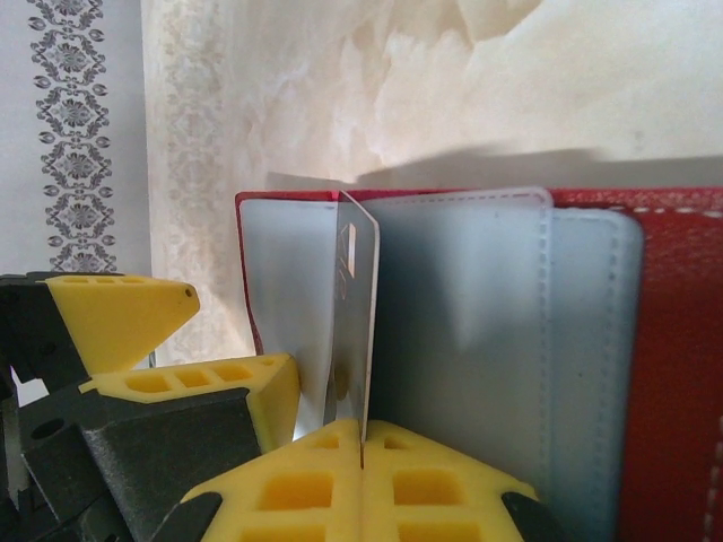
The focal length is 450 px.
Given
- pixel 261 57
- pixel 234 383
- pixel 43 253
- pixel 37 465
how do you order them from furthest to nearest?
pixel 43 253
pixel 261 57
pixel 234 383
pixel 37 465

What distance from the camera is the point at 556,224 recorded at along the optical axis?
0.212ft

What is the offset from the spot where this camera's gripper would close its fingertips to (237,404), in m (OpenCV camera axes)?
(-0.032, -0.003, 0.019)

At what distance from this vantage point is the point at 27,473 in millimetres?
116

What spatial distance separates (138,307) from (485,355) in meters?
0.18

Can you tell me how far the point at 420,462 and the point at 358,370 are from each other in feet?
0.10

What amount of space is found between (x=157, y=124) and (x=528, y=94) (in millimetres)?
423

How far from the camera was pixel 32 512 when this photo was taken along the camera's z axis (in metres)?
0.10

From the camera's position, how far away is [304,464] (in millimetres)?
72

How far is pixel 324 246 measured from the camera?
13.4cm

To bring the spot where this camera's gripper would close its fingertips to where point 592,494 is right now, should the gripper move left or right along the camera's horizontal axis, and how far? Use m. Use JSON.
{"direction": "right", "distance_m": 0.033}

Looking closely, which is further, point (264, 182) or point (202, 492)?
point (264, 182)

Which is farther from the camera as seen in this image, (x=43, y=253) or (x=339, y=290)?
(x=43, y=253)

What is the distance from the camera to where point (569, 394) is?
65 mm

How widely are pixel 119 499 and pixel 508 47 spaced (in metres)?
0.12

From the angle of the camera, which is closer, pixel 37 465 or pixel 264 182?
pixel 37 465

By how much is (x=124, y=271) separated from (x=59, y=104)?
204mm

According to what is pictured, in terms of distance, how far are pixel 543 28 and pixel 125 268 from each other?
0.59m

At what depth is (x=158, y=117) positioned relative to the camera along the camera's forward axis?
40.8 centimetres

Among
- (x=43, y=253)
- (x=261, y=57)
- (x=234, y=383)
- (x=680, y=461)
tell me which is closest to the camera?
(x=680, y=461)

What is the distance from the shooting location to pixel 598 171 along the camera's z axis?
64 millimetres

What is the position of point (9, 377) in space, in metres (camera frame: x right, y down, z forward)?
(-0.118, 0.034, 0.147)

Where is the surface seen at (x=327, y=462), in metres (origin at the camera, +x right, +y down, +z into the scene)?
(-0.006, 0.031, 0.073)

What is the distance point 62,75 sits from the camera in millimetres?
496

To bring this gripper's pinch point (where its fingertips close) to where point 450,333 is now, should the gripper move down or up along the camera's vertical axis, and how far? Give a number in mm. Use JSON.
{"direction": "up", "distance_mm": 24}

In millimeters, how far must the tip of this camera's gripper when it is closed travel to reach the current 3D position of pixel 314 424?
57

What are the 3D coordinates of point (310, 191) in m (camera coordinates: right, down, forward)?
(-0.016, -0.026, 0.138)
